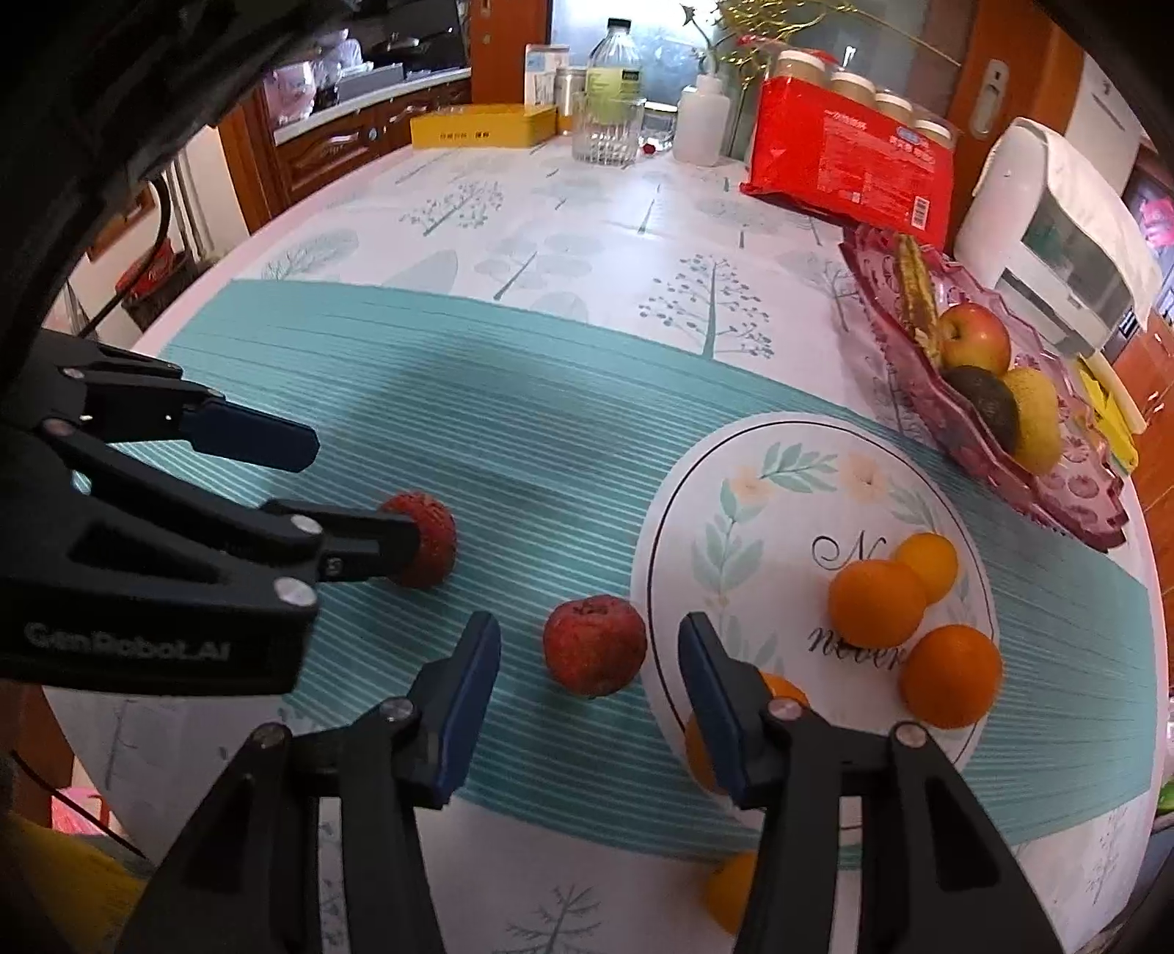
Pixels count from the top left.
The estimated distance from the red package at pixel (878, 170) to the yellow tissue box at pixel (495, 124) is 46.2 centimeters.
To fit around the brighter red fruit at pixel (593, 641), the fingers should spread 3.0 centimeters.
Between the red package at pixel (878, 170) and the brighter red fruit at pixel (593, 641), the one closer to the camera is the brighter red fruit.
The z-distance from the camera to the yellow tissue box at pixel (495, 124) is 40.2 centimeters.
